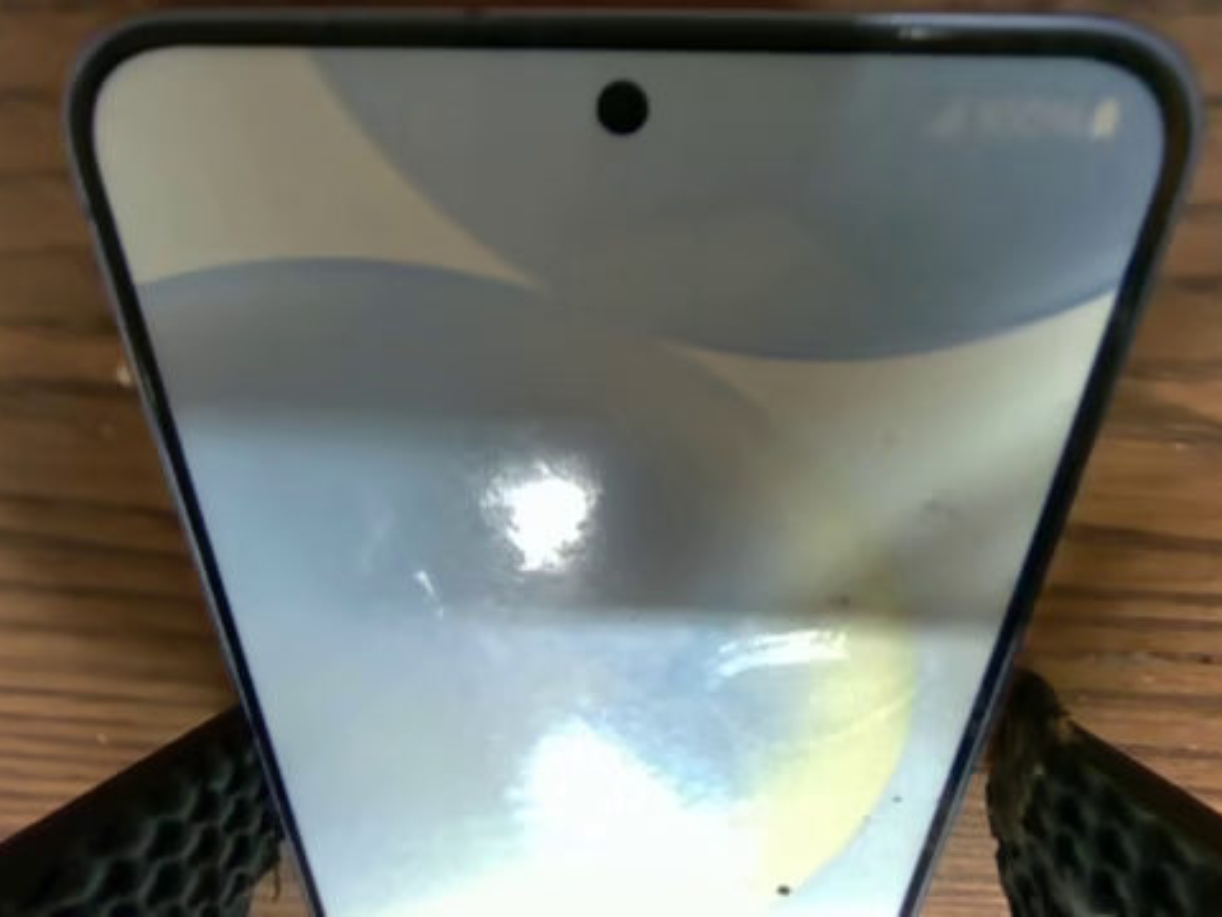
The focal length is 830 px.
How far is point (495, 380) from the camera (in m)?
0.069
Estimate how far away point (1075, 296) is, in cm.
6.6
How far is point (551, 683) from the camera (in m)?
0.086
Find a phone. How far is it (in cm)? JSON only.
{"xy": [632, 304], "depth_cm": 6.6}
